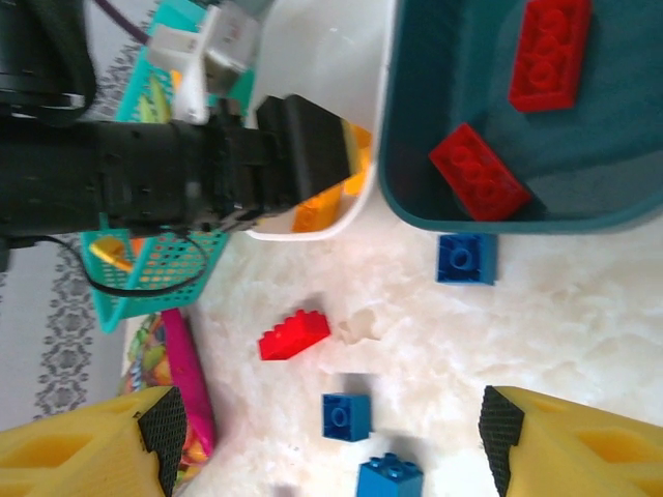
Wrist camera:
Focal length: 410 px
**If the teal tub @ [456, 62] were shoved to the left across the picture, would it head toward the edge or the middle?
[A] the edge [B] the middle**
B

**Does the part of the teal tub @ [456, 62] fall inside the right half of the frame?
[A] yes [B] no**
A

